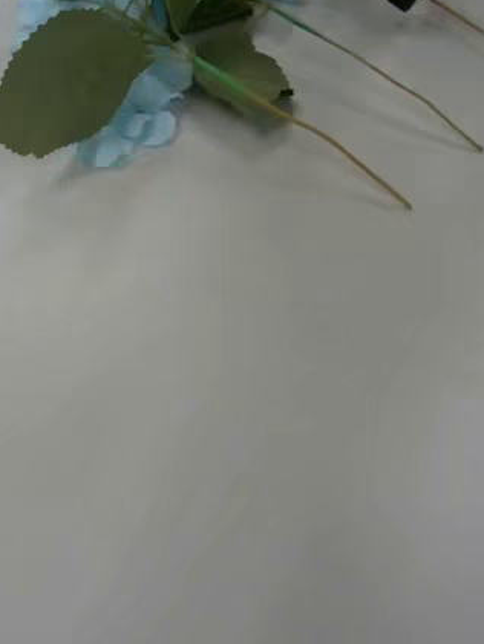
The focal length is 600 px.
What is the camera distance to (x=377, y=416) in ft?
1.09

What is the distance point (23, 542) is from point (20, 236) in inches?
6.86

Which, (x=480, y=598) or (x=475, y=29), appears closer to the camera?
(x=480, y=598)

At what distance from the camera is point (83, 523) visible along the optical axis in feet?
0.93

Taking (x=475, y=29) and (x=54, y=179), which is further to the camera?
(x=475, y=29)

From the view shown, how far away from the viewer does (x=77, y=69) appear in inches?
13.33

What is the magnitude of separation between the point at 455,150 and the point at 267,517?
0.31m

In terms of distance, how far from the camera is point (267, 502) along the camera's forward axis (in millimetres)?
300

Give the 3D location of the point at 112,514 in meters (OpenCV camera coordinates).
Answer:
(-0.061, 0.091, 0.286)

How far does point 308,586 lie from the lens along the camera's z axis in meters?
0.28

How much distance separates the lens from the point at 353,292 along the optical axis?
1.215 feet

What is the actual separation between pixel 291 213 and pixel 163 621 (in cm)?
25.0

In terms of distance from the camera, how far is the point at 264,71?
17.91 inches

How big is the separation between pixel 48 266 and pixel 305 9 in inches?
13.22

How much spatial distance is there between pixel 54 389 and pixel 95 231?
104 millimetres

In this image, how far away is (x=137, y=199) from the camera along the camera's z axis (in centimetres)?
38.0

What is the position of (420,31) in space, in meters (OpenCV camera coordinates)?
(0.158, -0.259, 0.521)

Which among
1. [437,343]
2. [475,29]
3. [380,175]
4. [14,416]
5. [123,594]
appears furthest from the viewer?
[475,29]

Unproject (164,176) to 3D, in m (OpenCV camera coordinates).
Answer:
(-0.051, -0.096, 0.393)

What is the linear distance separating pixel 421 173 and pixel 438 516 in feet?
0.80

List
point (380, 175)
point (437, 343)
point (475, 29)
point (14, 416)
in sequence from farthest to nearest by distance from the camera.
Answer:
point (475, 29) > point (380, 175) > point (437, 343) > point (14, 416)

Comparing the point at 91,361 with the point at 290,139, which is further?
the point at 290,139

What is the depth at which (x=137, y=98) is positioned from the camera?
0.40 meters
